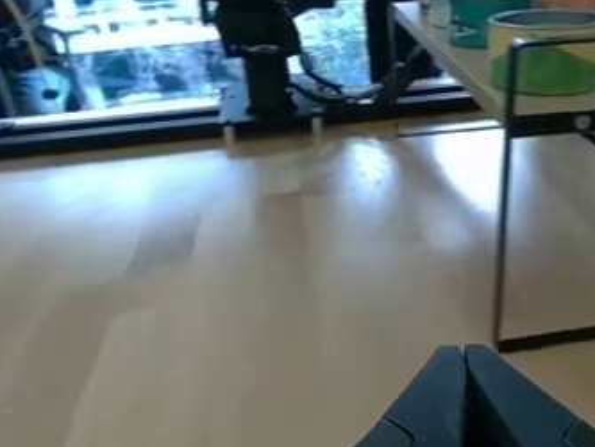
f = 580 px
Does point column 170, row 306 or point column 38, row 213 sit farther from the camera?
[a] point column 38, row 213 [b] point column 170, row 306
[a]
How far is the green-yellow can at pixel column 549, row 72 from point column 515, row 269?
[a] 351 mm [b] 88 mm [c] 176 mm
[c]
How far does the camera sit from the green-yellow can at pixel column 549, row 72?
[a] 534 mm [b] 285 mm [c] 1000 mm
[b]
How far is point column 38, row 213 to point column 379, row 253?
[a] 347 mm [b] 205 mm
[a]
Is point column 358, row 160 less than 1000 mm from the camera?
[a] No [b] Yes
[b]
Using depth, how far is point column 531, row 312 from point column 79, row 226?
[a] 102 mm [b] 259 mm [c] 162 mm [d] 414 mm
[d]
